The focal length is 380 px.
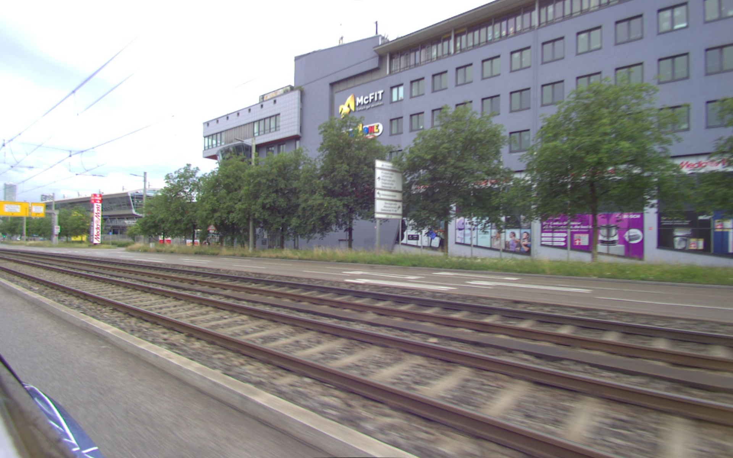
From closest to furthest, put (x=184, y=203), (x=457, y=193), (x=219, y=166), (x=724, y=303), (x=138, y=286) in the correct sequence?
(x=724, y=303), (x=138, y=286), (x=457, y=193), (x=219, y=166), (x=184, y=203)

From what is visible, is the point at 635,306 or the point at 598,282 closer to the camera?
the point at 635,306

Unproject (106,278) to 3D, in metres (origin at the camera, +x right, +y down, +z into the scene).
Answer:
(-8.54, 1.66, 12.81)

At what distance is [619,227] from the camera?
28.6 m

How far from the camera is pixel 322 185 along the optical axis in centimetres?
2789

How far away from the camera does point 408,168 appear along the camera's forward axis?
2483 centimetres

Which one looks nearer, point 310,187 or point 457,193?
point 457,193

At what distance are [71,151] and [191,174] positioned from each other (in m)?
20.0

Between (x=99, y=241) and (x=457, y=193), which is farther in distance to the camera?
(x=99, y=241)

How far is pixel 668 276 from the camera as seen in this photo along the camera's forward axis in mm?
14631

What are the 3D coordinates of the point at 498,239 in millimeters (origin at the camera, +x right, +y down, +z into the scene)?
(12476, 1031, 34447)

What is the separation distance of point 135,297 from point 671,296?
1438 centimetres

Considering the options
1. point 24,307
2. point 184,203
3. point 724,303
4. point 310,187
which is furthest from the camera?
point 184,203

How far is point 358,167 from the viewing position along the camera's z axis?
1100 inches

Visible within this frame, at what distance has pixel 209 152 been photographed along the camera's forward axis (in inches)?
2527

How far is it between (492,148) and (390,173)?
6.53 m

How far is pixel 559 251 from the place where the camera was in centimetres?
3128

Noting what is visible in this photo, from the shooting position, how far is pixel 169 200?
150ft

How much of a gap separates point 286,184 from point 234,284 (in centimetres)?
2229

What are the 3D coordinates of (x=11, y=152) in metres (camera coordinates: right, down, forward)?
(-19.85, -4.17, 21.66)

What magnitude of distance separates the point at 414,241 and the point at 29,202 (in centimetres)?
7828

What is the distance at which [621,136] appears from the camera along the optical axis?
17.3 meters

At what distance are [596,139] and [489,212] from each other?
743 cm
